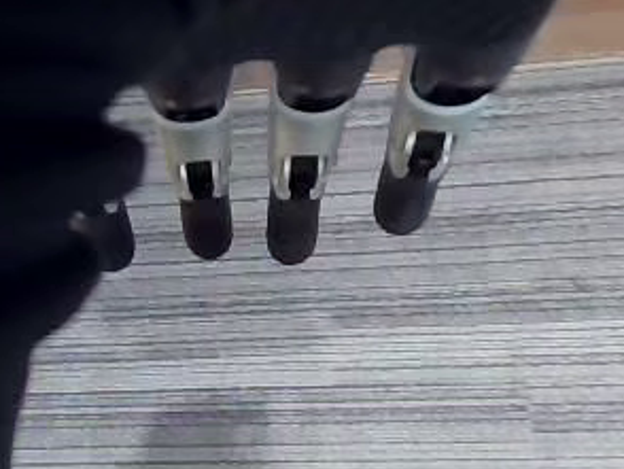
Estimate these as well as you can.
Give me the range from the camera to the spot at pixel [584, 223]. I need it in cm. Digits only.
66.1

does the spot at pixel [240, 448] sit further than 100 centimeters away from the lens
No

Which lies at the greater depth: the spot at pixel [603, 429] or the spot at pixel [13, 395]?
spot at pixel [603, 429]

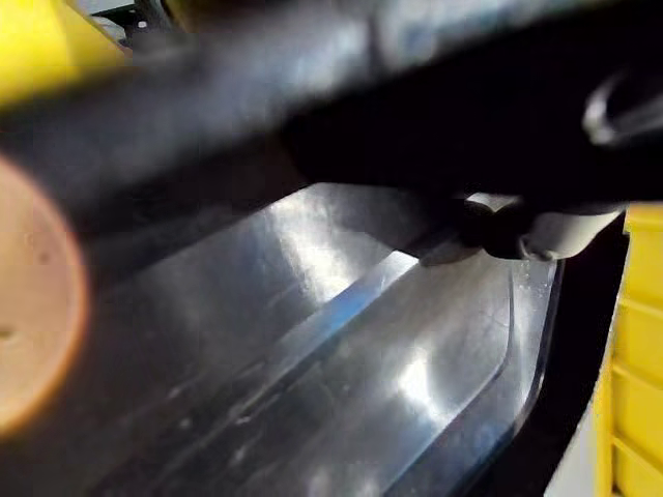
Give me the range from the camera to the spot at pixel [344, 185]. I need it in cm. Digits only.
7.6

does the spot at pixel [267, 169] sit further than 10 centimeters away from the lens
No

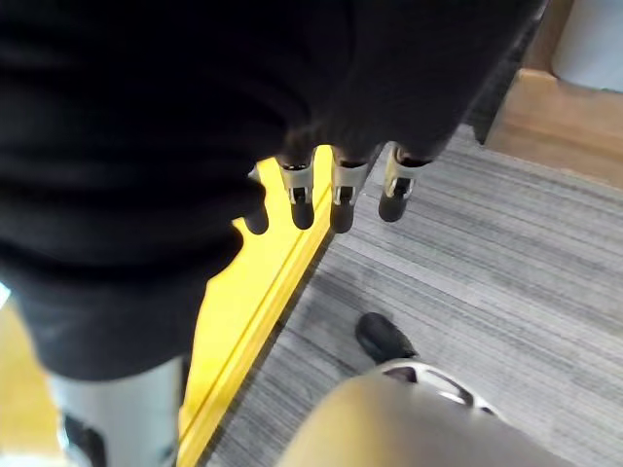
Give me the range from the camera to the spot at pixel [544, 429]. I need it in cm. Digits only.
48.1

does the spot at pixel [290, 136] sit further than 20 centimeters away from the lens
No

